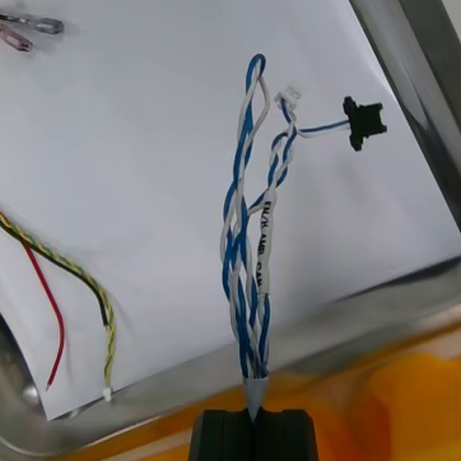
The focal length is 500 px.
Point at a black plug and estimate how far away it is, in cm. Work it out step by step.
Location: (362, 122)
Edges: (349, 124), (380, 118)
Span in the image = √((380 − 349)² + (124 − 118)²) = 32 px
Physical span ≈ 1.2 cm
Depth = focal length × physical span / span in the image = 500 × 1.2 / 32 = 18.8 cm
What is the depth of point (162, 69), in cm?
20.8
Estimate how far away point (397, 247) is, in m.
0.21
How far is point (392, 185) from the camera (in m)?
0.20
